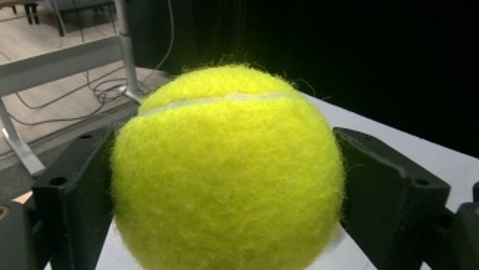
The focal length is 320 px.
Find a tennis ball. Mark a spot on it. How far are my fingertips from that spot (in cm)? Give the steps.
Where the fingertips would meet: pixel (215, 163), depth ≈ 10.8 cm
Tennis ball: pixel (226, 164), depth ≈ 7.8 cm
Forward = object depth - fingertip depth = 7.8 - 10.8 = -3.0 cm
Right of the fingertips ≈ 0.1 cm
Down from the fingertips ≈ 0.2 cm
Total distance = √(forward² + right² + down²) = √((-3.0)² + 0.1² + 0.2²) = 3.0 cm
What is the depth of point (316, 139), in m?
0.087
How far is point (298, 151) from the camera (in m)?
0.083
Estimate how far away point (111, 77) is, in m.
2.421
